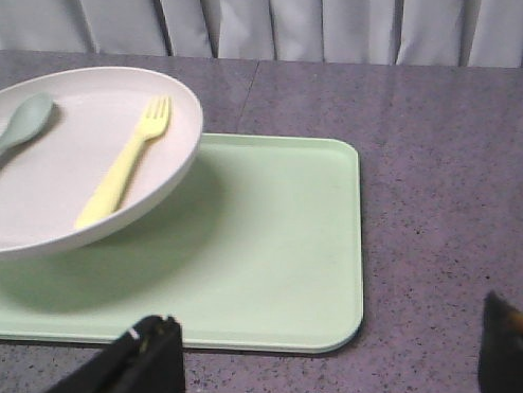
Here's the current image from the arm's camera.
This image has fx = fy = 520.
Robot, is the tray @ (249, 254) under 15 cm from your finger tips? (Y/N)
N.
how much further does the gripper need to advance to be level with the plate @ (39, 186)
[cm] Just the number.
32.2
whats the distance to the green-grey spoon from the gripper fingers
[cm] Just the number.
44.5
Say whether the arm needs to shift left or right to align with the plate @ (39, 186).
left
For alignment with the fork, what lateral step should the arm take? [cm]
left: 15.1
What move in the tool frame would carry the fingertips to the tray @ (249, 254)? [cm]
left: 6.0 / down: 11.4 / forward: 28.2
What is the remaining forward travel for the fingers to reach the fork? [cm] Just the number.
36.0
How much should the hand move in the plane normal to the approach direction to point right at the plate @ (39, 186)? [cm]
left: 24.0 / down: 7.0
